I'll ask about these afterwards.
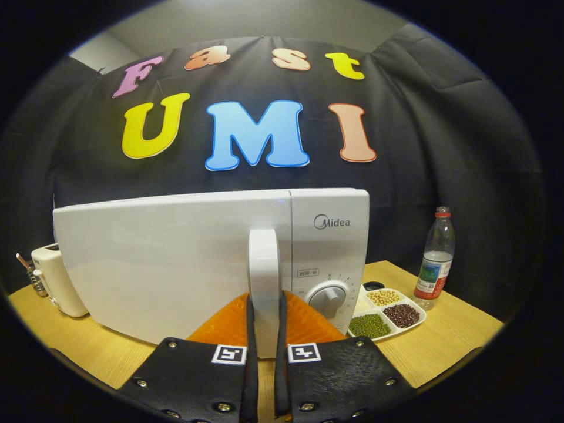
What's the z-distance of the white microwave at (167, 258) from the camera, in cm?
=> 13.2 centimeters.
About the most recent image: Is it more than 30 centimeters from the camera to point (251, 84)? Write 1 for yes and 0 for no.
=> 1
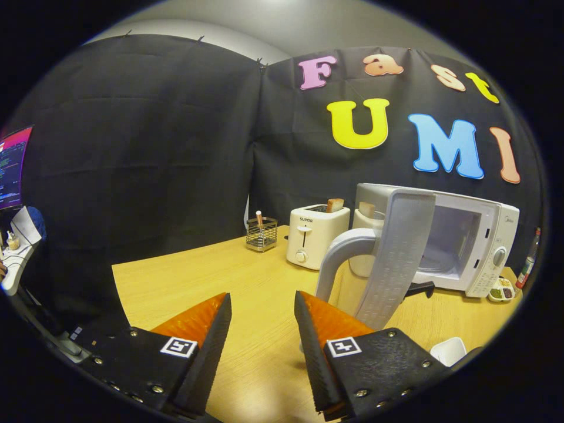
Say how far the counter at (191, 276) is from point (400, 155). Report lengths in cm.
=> 85.6 centimeters.
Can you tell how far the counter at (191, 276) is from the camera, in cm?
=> 36.5 centimeters.
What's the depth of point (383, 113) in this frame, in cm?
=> 66.9 centimeters.
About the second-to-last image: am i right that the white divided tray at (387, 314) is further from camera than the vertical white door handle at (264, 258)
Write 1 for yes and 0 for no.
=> 1
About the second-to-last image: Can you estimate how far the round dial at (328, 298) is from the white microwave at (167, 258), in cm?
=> 14.0 centimeters.
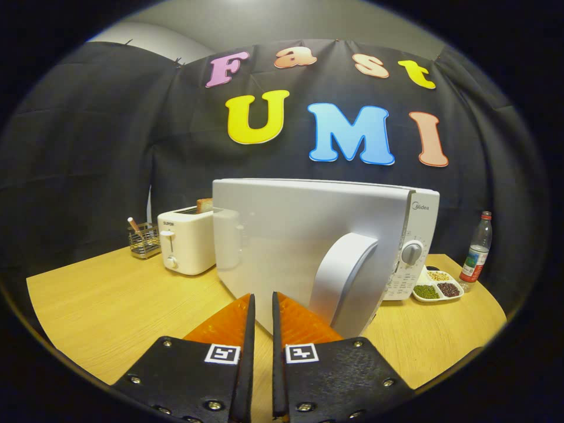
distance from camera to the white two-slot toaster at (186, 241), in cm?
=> 35.6 centimeters.
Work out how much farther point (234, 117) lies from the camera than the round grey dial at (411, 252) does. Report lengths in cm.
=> 53.5 centimeters.
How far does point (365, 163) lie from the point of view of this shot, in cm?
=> 65.6 centimeters.
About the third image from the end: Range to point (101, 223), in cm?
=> 12.1 centimeters.
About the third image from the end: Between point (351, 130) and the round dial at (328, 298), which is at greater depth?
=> Point (351, 130).
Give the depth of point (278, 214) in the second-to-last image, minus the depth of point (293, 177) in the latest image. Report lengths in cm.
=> 27.4 centimeters.
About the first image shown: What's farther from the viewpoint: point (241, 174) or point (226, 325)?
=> Point (241, 174).
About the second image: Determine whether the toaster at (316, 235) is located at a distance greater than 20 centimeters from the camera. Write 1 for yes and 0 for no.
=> 1
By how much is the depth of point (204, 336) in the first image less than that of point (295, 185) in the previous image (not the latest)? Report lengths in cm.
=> 86.9 centimeters.
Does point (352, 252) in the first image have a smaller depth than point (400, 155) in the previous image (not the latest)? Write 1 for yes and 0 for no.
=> 1
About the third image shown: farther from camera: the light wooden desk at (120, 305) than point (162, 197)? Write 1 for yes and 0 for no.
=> 0
